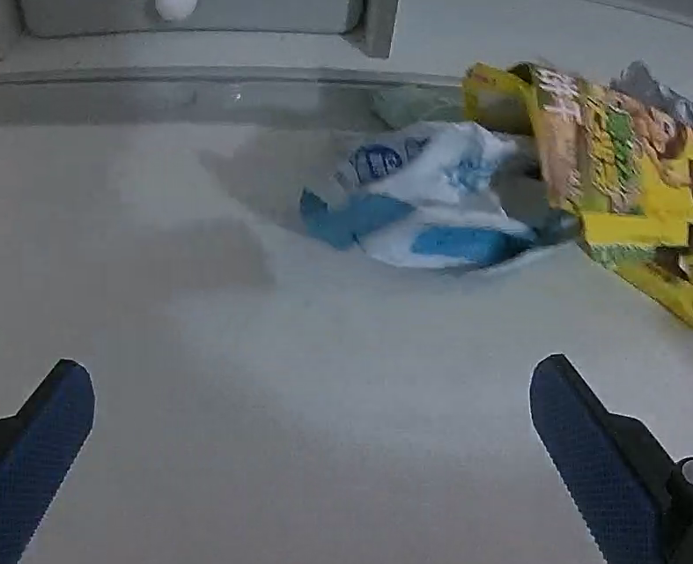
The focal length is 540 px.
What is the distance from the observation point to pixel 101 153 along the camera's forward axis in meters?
0.251

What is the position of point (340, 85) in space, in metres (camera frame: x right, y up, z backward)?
(-0.003, 0.114, -0.299)

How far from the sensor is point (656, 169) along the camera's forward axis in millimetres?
199

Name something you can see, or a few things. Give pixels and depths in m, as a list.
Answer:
- white-knobbed drawer [176, 0]: 0.275 m
- white-and-blue plastic wrapper [417, 203]: 0.185 m
- crumpled yellow snack box [638, 175]: 0.195 m
- white desk [215, 475]: 0.175 m

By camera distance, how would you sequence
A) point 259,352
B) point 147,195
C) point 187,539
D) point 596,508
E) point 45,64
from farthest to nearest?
point 45,64
point 147,195
point 259,352
point 187,539
point 596,508

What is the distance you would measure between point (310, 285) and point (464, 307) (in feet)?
0.214

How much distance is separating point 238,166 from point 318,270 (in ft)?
0.233

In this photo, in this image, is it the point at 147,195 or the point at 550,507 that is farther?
the point at 147,195

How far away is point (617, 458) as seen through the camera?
0.255ft

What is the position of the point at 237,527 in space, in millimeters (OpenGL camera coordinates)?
(-35, -83, -166)

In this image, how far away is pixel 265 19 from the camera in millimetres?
305

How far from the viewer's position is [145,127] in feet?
0.869

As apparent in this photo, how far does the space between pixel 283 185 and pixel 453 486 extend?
154 millimetres

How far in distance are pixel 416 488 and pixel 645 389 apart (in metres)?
0.113

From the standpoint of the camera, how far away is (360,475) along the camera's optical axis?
182 millimetres

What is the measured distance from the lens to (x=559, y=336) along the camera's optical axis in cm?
22.1

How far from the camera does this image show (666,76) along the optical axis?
36.4 centimetres

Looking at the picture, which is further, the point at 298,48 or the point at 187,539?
the point at 298,48
